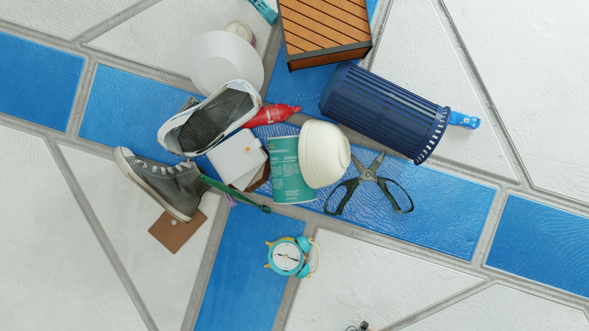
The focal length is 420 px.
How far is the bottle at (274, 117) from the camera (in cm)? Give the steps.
Edge pixels: (246, 122), (300, 110)
Actual span parallel to the image plane ≈ 12.6 cm
Apparent span = √((300 - 246)² + (122 - 110)²) = 55 px
Distance from the camera = focal length × actual span / apparent span = 420 × 12.6 / 55 = 96.2 cm
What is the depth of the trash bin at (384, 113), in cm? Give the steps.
Edge pixels: (327, 83), (439, 139)
Actual span parallel to the image plane ≈ 26.8 cm
Apparent span = √((439 - 327)² + (139 - 83)²) = 125 px
Distance from the camera = focal length × actual span / apparent span = 420 × 26.8 / 125 = 90.0 cm
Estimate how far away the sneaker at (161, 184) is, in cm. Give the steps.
Edge pixels: (117, 146), (195, 212)
Actual span parallel to the image plane ≈ 23.0 cm
Apparent span = √((195 - 117)² + (212 - 146)²) = 102 px
Distance from the camera = focal length × actual span / apparent span = 420 × 23.0 / 102 = 94.7 cm
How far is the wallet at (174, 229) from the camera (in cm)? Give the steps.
Edge pixels: (199, 209), (164, 247)
Actual span parallel to the image plane ≈ 12.0 cm
Apparent span = √((199 - 164)² + (247 - 209)²) = 52 px
Distance from the camera = focal length × actual span / apparent span = 420 × 12.0 / 52 = 96.9 cm
